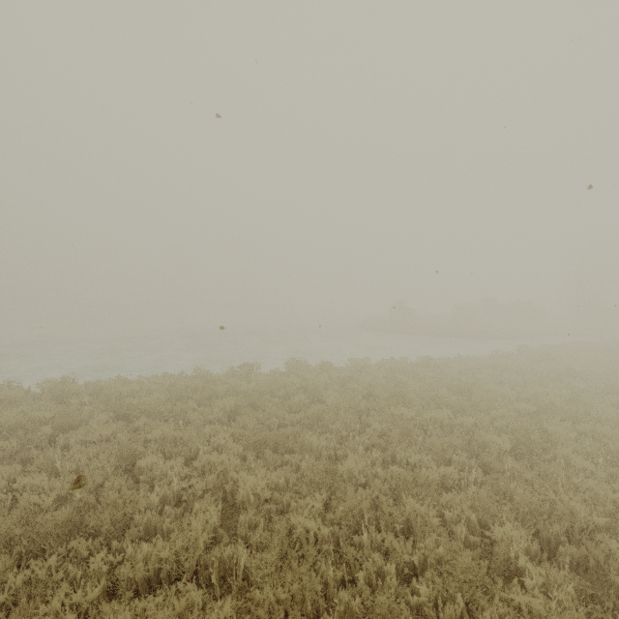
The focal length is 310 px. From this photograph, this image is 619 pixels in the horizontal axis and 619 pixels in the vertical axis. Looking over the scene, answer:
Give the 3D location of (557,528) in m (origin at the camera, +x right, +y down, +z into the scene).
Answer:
(3.50, 3.09, 4.36)

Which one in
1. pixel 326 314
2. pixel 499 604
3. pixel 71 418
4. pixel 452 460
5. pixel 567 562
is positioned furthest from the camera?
pixel 326 314

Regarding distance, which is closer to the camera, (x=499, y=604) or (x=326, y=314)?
(x=499, y=604)

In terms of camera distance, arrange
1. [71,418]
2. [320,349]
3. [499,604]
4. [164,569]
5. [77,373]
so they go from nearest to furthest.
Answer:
[499,604]
[164,569]
[71,418]
[77,373]
[320,349]

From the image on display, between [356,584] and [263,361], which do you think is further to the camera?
[263,361]

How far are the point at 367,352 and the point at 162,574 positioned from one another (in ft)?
55.6

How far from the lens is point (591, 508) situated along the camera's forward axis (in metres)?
4.73

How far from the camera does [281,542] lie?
4242mm

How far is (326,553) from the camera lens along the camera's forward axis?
4.07m

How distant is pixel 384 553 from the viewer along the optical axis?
424 cm

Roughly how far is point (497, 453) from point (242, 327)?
87.6 ft

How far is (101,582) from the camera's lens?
11.6 ft

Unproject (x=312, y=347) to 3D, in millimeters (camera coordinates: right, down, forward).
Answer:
(228, 2579, 20891)

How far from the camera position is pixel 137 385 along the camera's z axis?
10.1m

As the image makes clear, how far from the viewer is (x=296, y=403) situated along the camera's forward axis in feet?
29.3

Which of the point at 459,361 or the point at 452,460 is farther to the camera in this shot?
the point at 459,361

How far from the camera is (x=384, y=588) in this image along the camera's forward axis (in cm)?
359

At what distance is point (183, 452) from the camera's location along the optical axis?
6.39m

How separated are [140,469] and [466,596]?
17.7 feet

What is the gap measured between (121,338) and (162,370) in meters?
11.3

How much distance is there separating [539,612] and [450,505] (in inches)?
66.6

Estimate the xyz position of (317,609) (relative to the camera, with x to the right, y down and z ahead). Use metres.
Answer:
(0.09, 3.29, 3.39)

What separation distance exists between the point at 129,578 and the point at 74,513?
4.72 ft
